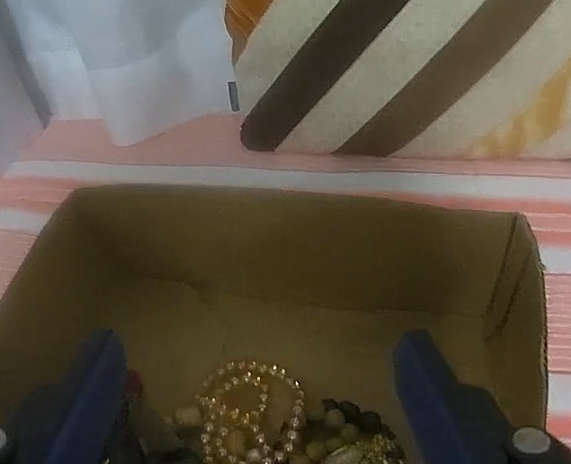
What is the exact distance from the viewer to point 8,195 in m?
0.507

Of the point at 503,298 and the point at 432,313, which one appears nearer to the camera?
the point at 503,298

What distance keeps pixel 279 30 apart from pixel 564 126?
0.252 metres

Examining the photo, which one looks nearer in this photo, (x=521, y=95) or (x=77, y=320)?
(x=77, y=320)

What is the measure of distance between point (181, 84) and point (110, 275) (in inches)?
9.28

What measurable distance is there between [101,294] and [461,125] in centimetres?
31.4

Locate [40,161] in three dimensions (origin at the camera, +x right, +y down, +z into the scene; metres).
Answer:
(-0.277, -0.077, 0.544)

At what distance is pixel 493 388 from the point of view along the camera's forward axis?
0.920 feet

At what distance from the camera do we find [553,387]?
282mm

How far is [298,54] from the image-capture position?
0.408 meters

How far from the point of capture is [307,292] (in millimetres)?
346

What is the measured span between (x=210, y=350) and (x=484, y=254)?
0.599 ft

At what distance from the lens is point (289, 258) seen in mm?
325

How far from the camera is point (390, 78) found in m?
0.398

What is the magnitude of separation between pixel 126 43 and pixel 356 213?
312 mm

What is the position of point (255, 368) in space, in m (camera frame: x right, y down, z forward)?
(-0.019, 0.086, 0.324)

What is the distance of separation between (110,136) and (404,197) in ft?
1.047

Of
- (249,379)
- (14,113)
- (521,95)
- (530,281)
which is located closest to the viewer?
(530,281)

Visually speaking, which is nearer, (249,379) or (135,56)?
(249,379)

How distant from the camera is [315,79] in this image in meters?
0.419

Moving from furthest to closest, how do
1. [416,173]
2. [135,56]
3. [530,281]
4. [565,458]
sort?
[135,56] → [416,173] → [530,281] → [565,458]

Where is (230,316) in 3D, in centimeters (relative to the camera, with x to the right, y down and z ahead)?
(-3.7, 5.8, 35.6)

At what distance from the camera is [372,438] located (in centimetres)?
26.3
